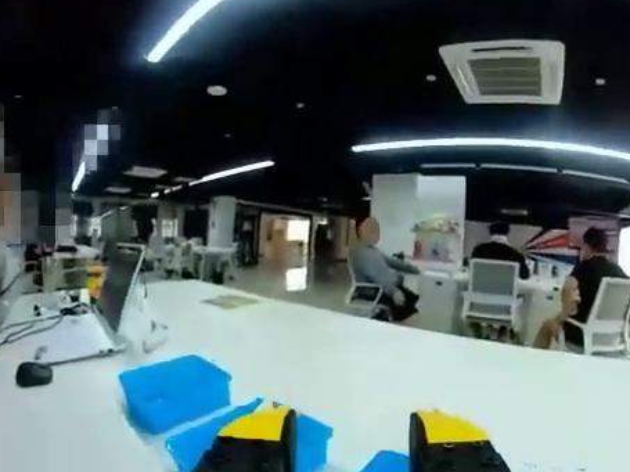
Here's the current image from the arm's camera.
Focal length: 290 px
[request] Which lies at a shorter distance from the camera: pixel (355,169) or pixel (241,62)?
[reply] Pixel (241,62)
[request] How far does the camera sit from pixel (554,86)?
[reply] 1.50 metres
[request] Pick the farther one: pixel (392,278) or pixel (265,436).
[reply] Pixel (392,278)
[request] Which is closer to where the photo was taken from, pixel (537,230) or pixel (456,445)?
[reply] Pixel (456,445)
[request] Roughly how far is pixel (355,169) from pixel (392,278) in the actual scene?
[reply] 2.36 metres
[request] how far apart pixel (537,230) and pixel (456,445)
[reply] 4.91 metres
